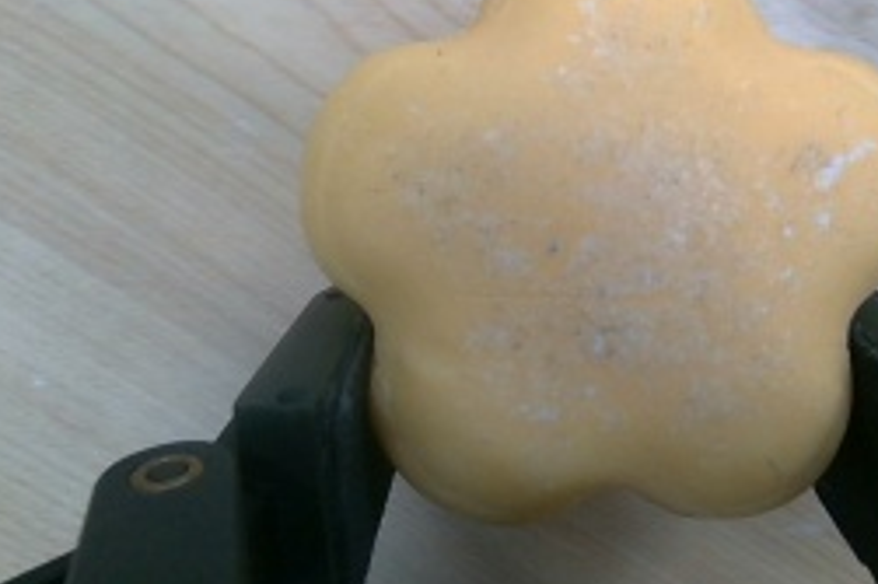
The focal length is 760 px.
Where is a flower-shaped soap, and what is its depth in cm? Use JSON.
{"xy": [617, 211], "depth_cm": 7.1}
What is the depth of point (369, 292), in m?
0.076
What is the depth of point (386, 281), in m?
0.074
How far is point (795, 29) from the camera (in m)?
0.111
